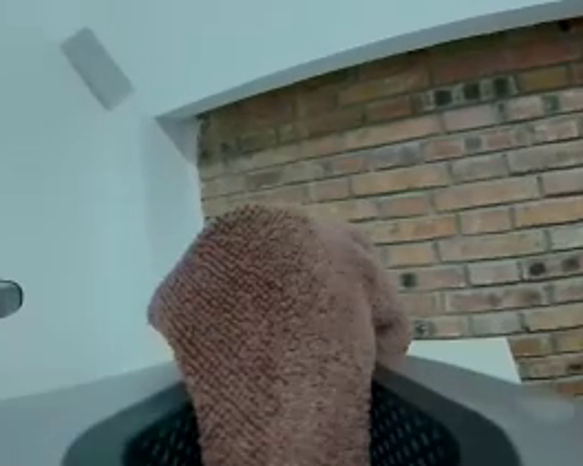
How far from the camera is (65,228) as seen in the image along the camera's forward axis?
2.704ft

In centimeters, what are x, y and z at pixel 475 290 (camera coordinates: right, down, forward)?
(41.9, 13.9, 71.5)

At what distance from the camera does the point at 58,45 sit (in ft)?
2.596

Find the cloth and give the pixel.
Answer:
[283, 396]

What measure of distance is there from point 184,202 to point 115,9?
2.053 feet

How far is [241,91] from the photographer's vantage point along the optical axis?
827mm

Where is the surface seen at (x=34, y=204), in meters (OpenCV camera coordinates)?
(-0.668, -0.058, 0.750)

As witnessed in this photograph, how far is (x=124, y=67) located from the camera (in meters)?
0.830

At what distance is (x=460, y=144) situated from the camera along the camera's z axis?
707 millimetres

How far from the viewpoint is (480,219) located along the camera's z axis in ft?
2.299

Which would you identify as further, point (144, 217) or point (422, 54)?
point (144, 217)

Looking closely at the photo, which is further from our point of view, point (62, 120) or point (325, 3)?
point (62, 120)

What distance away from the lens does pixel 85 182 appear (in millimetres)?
881

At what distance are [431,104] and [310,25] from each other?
0.344m

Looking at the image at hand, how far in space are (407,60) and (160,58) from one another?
2.340ft

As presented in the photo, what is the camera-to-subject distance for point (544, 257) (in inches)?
25.29

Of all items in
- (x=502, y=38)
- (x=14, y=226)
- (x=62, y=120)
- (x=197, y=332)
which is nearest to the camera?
(x=197, y=332)

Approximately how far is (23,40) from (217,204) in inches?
29.67
